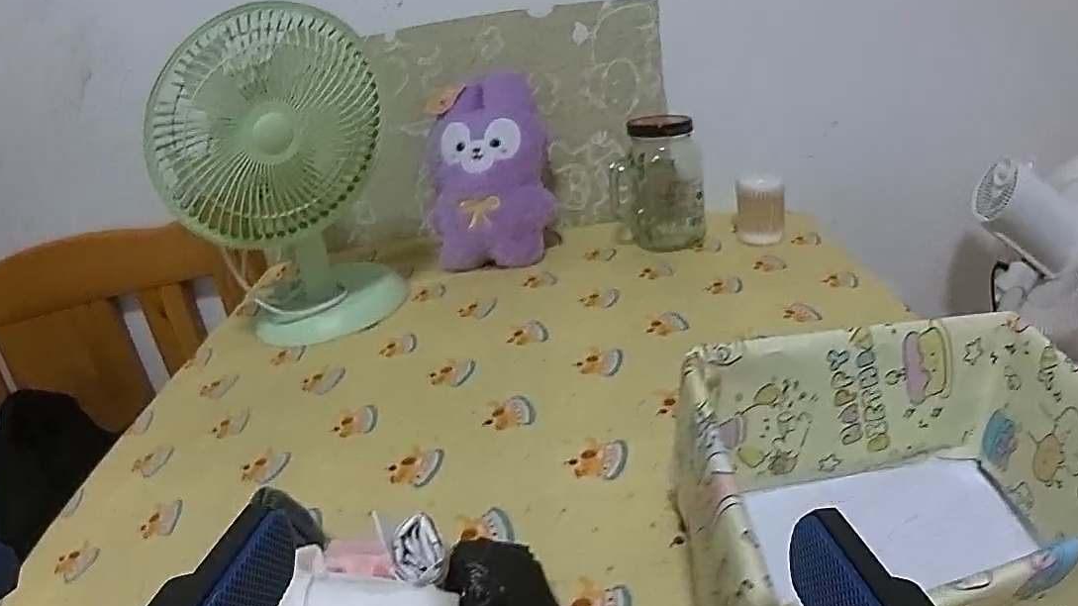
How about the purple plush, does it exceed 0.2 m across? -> nope
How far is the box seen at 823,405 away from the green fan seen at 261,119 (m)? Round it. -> 0.44 m
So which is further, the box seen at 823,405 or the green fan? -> the green fan
